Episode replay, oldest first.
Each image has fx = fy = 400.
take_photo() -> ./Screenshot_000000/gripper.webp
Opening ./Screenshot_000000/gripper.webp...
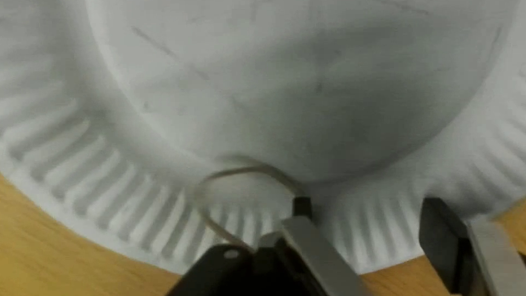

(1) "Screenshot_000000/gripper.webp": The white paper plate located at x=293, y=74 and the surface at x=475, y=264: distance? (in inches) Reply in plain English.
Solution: Around 3.6 inches.
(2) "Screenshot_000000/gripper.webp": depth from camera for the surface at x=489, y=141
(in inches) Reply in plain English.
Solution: Maybe 5.9 inches.
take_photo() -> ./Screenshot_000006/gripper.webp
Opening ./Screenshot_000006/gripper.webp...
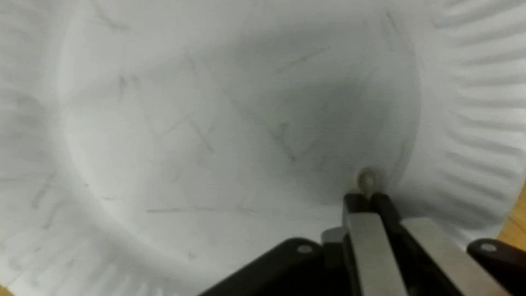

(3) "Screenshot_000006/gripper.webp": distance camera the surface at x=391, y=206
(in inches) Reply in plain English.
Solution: Close to 6.0 inches.
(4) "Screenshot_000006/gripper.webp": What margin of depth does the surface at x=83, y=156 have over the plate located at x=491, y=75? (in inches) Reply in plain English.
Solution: 0.9 inches more distance.
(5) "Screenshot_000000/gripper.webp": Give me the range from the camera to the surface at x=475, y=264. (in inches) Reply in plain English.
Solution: Somewhere near 4.3 inches.
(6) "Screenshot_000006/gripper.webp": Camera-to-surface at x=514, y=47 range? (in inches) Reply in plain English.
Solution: Estimated at 5.6 inches.
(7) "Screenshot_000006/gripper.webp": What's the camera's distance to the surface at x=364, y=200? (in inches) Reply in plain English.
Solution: I'd say 6.2 inches.
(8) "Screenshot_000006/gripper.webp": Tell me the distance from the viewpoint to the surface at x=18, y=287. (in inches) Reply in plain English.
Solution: I'd estimate 6.7 inches.
